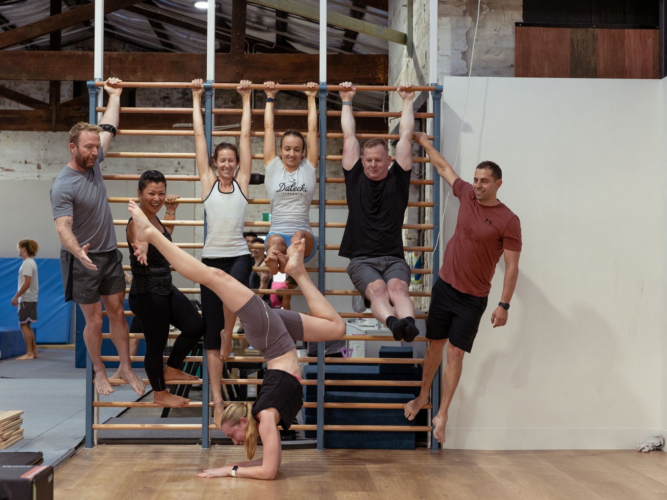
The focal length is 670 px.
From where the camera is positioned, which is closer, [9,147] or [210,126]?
[210,126]

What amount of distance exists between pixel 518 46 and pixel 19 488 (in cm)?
460

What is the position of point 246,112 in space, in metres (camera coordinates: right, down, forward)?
(-0.60, -0.96, 4.70)

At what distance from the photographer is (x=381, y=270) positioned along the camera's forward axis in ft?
15.2

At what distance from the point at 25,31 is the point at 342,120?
6.89 metres

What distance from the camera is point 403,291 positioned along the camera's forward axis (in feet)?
14.6

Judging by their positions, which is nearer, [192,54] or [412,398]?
[412,398]

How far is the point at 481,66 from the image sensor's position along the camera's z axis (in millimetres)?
5378

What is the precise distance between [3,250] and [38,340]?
2.11m

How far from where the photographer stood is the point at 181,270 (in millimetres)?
3899

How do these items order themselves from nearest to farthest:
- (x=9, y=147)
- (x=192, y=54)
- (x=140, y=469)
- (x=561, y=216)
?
(x=140, y=469)
(x=561, y=216)
(x=192, y=54)
(x=9, y=147)

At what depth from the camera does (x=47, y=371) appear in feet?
28.4

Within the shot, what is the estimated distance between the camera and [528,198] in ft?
16.3

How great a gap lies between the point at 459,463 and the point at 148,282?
2414 mm

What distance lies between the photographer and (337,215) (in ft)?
39.4

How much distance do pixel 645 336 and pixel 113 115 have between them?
4203 millimetres

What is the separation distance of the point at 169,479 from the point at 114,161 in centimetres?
1050

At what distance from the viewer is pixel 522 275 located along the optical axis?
4949 millimetres

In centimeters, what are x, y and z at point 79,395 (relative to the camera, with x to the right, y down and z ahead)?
(-255, 146, 680)

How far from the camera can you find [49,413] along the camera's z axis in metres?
5.81

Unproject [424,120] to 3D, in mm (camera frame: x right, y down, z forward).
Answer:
(738, -1052, 5433)

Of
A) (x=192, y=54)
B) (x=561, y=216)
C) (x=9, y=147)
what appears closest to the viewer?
(x=561, y=216)
